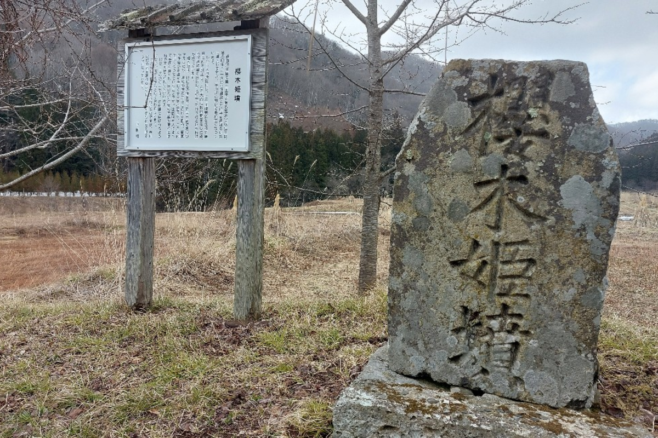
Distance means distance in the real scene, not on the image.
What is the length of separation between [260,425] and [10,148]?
2398 cm

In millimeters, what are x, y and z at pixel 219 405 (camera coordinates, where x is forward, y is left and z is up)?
(2594, 618, -1055)

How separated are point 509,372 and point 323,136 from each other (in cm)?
2088

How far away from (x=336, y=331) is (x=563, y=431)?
1.85 metres

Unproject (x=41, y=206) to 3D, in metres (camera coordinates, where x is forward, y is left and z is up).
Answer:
(19.44, 12.15, 0.55)

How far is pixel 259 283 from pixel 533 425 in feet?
8.00

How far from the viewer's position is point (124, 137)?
405 cm

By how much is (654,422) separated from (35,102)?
10.0m

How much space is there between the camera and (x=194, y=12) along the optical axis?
375cm

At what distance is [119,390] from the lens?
111 inches

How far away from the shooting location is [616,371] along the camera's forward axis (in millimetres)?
2797

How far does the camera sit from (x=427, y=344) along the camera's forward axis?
233 centimetres

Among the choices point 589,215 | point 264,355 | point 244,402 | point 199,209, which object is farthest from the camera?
point 199,209

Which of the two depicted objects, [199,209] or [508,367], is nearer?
[508,367]

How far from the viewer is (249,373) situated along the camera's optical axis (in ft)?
9.55

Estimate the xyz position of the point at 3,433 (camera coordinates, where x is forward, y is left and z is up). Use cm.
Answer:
(245, 174, -115)

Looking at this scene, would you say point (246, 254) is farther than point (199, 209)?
No

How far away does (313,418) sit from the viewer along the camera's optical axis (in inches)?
91.0

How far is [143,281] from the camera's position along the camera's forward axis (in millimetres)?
4227

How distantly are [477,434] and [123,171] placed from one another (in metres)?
6.75

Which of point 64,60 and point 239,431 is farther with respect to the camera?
point 64,60

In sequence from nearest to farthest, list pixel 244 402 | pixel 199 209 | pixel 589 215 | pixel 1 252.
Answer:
pixel 589 215, pixel 244 402, pixel 199 209, pixel 1 252

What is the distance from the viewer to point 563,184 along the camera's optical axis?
2.06 metres
